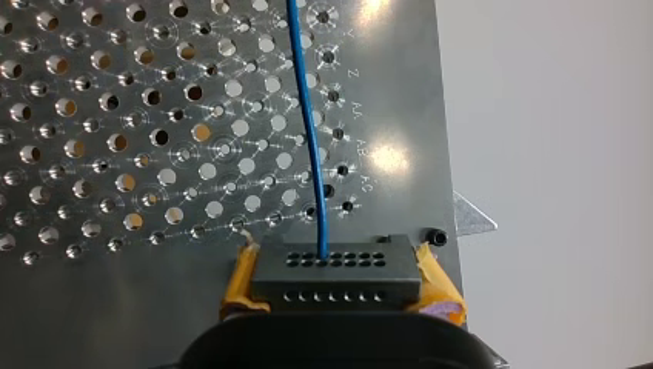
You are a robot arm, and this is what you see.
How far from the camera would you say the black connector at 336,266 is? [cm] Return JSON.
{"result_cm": 11.6}
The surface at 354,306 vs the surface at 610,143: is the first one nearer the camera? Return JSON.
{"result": true}
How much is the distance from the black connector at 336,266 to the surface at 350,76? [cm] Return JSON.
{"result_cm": 15.4}
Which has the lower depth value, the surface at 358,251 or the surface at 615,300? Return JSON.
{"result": "surface at 358,251"}
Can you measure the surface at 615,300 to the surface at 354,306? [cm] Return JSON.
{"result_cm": 29.5}
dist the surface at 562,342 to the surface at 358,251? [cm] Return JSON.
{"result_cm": 27.0}
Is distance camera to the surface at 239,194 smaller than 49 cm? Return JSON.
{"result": true}
